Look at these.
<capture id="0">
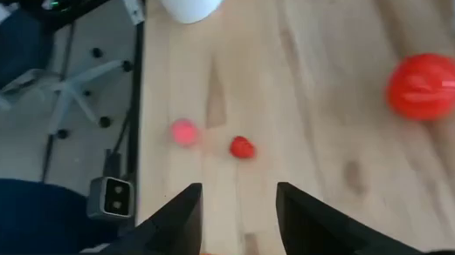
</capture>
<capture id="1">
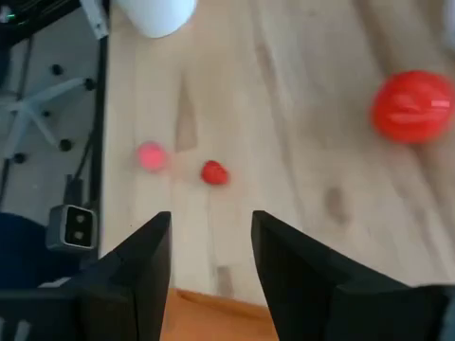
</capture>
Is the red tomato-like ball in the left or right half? right
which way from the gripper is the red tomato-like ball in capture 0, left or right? right
